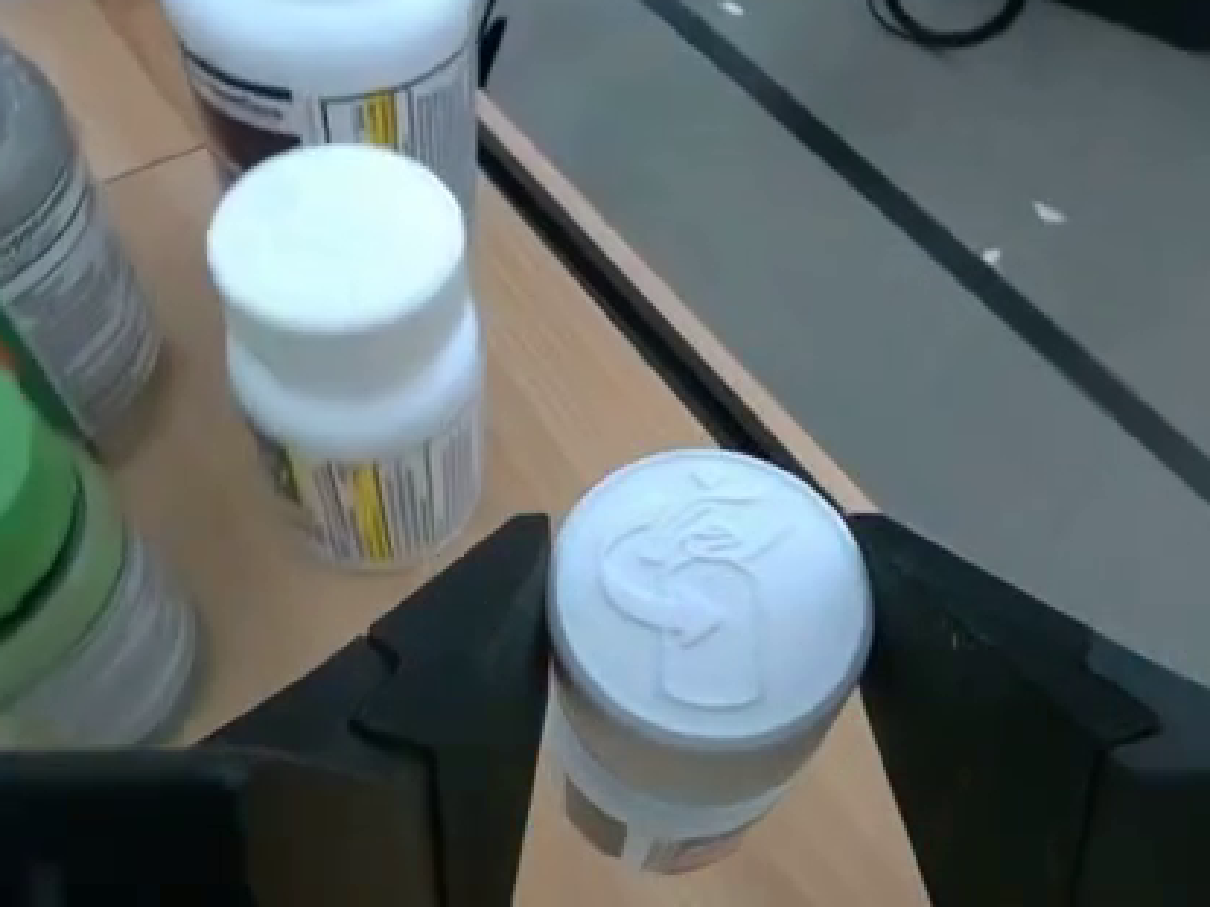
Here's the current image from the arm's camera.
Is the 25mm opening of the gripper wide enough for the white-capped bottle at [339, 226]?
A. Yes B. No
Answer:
B. No
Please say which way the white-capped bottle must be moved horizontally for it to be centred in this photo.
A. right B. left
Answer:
A. right
